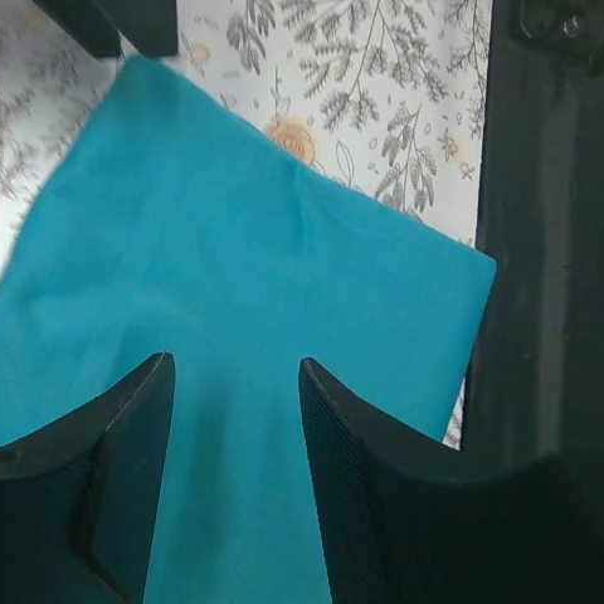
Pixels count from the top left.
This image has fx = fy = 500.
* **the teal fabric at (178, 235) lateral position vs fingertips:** left by 2.4 cm
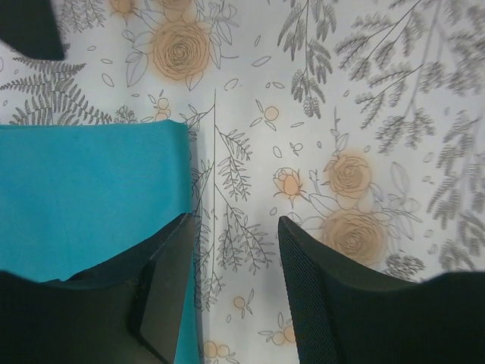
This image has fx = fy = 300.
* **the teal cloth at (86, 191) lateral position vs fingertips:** left by 10.1 cm
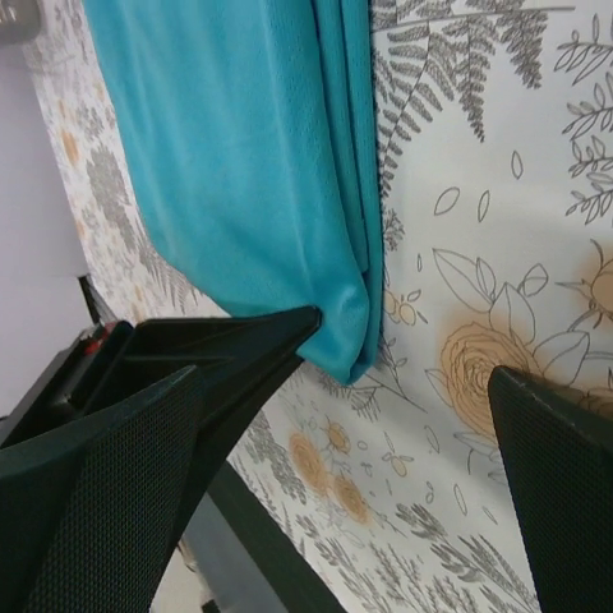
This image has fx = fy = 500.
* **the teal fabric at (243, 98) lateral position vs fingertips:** left by 3.9 cm
